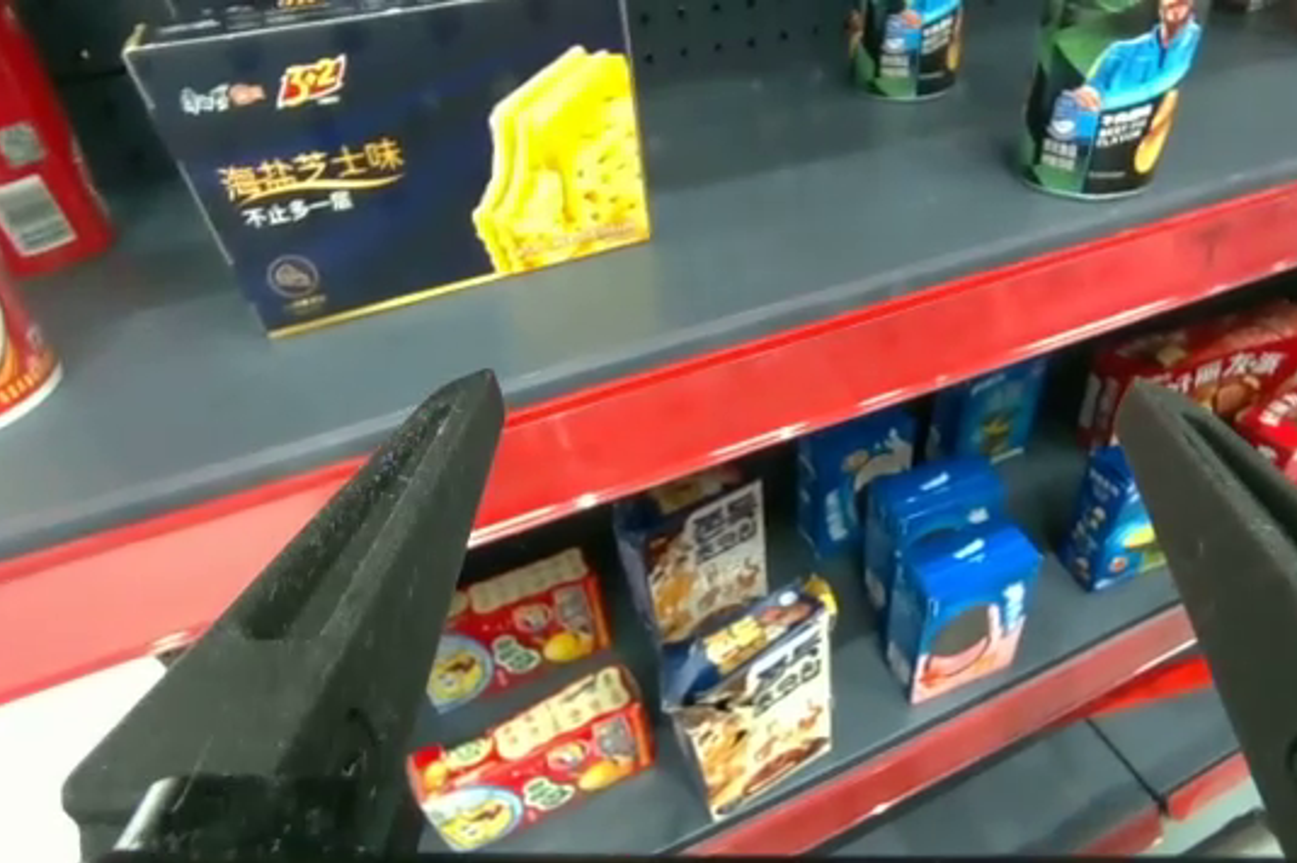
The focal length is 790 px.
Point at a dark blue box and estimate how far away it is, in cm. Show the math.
Position in the image: (398, 149)
Edges: (188, 186), (639, 93)
Span in pixels = √((639 - 188)² + (186 - 93)²) = 460 px
Physical span ≈ 15.6 cm
Depth = focal length · physical span / span in pixels = 790 · 15.6 / 460 = 26.8 cm
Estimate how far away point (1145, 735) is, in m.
1.014
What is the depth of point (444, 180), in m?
0.284
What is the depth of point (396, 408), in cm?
25.0
